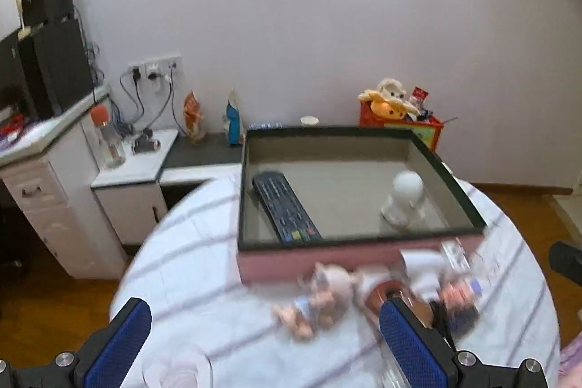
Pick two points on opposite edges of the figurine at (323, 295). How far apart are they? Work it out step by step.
Real size: about 7.3 cm
Edges: (289, 330), (347, 272)
Size in the image = sqrt((347 - 289)^2 + (330 - 272)^2) = 82 px
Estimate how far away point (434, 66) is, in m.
0.96
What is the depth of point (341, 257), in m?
0.25
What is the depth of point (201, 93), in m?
1.10
